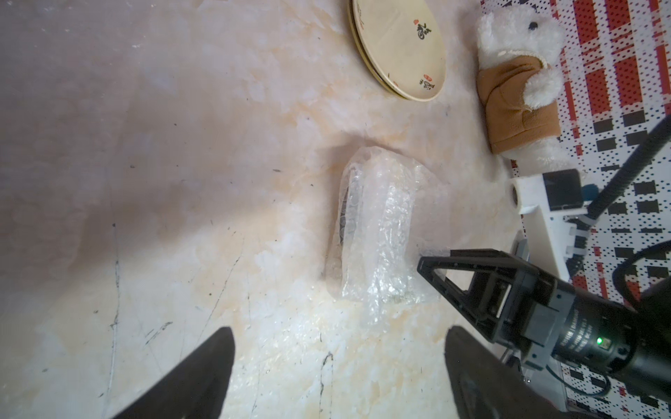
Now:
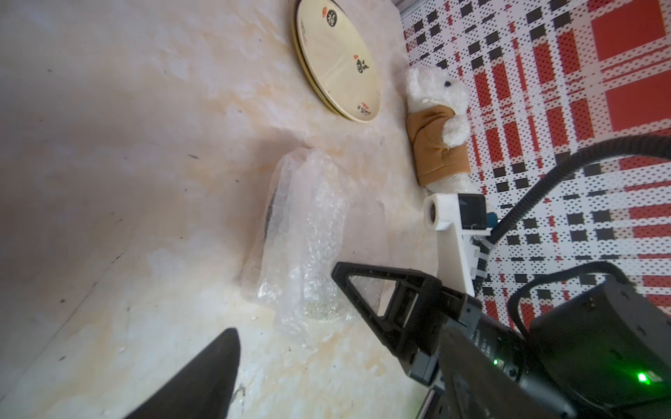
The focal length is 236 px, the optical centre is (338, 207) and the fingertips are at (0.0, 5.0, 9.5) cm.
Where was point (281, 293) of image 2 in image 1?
[360, 291]
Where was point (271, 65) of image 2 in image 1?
[331, 61]
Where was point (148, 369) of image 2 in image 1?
[266, 340]
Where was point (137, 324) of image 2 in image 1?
[255, 308]
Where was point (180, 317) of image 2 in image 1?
[281, 302]
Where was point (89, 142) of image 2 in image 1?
[207, 175]
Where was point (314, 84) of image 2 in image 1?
[373, 70]
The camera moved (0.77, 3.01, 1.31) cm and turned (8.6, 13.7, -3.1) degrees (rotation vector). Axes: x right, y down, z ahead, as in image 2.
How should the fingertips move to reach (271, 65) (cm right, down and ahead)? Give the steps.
Same point in image 1: (331, 61)
Lens distortion: small
With the camera's turn undone = (331, 61) rotated by (-8.6, -13.7, 3.1) degrees = (283, 101)
Shift in y = 101 - 65 = 36 px
Pixels from centre = 101 - 207 = -106 px
Depth = (focal length * move down - pixels from centre * move ahead) / shift = (236 * 3.01 - (-106) * 1.31) / 36 = (710.36 - (-138.86)) / 36 = 849.22 / 36 = 23.6 cm
Right of the camera: about -6.7 cm
Down from the camera: about -13.3 cm
Offset = (right, down, depth) - fingertips = (-6.7, -13.3, 23.6) - (0.0, 5.0, 9.5) = (-6.7, -18.3, 14.1) cm
Would closing now pinch that exact spot? no
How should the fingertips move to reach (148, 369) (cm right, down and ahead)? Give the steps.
Same point in image 1: (266, 340)
Lens distortion: small, but non-square pixels can throw off triangulation
Estimated depth: about 13.6 cm
Right of the camera: about -11.0 cm
Down from the camera: about 8.9 cm
Offset = (right, down, depth) - fingertips = (-11.0, 8.9, 13.6) - (0.0, 5.0, 9.5) = (-11.0, 3.9, 4.1) cm
Would closing now pinch that exact spot? no
